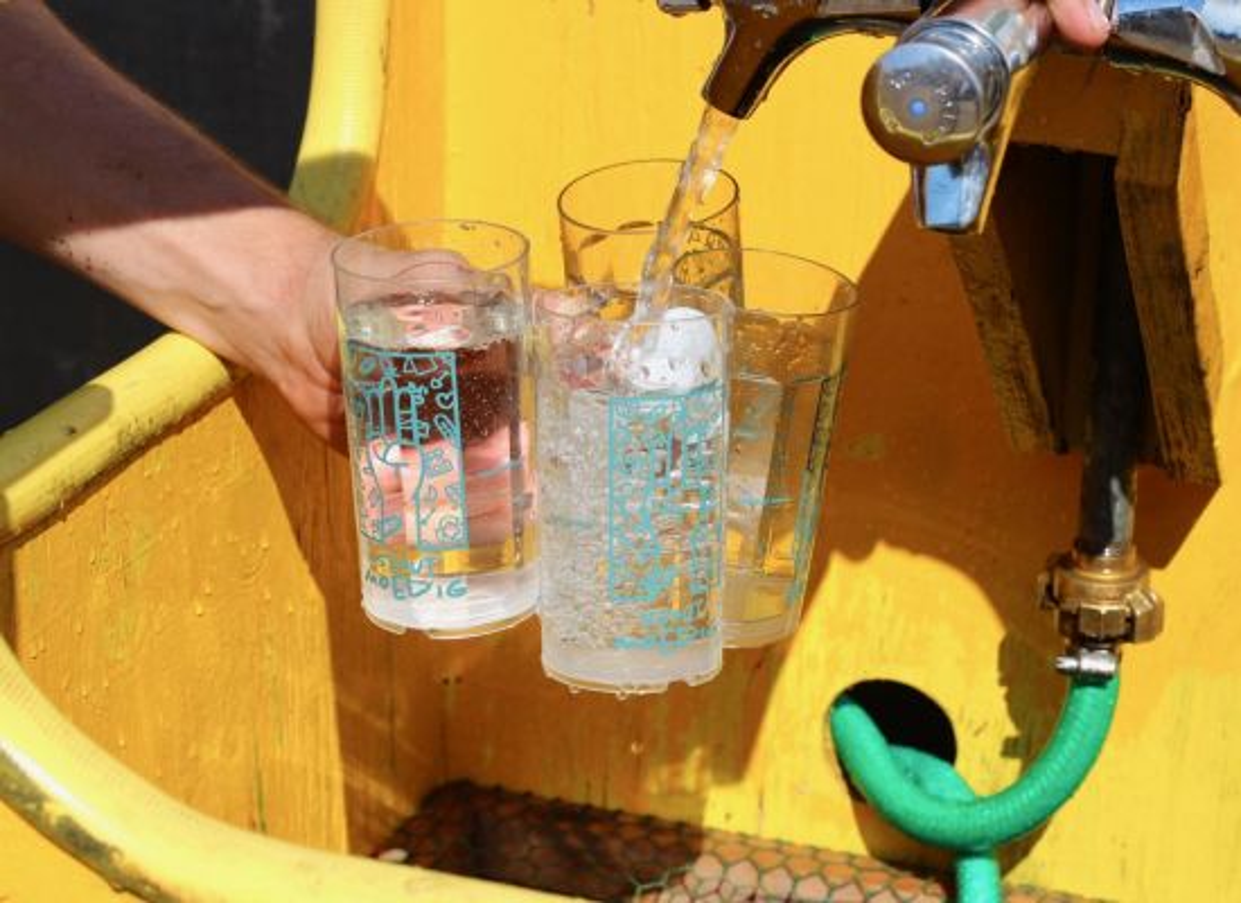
How do the faucet handle near column 935, row 93 and the brass hose fitting compare, which is closer to the camera? The faucet handle is closer to the camera.
Check whether the width of the faucet handle near column 935, row 93 is under 70 millimetres. True or false? true
Verify: width of the black pipe > 48 millimetres? True or false? false
I need to know which of the black pipe and the tall glass near column 441, row 423 is farther from the camera. The black pipe, it's more distant.
Am I right that the brass hose fitting is wider than 60 millimetres? True or false? false
How much is the width of the tall glass near column 441, row 423? Best guess: 62 millimetres.
